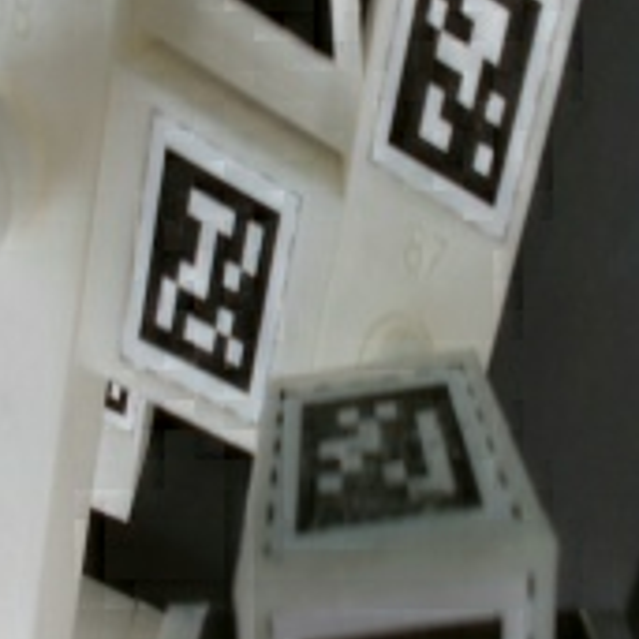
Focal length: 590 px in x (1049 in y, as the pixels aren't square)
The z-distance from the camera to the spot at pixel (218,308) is 0.110 m.
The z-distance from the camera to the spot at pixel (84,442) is 0.129 m.
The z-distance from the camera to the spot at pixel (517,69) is 0.102 m.
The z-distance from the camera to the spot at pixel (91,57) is 0.103 m.
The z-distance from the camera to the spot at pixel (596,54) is 0.193 m.
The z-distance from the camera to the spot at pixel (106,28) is 0.102 m.
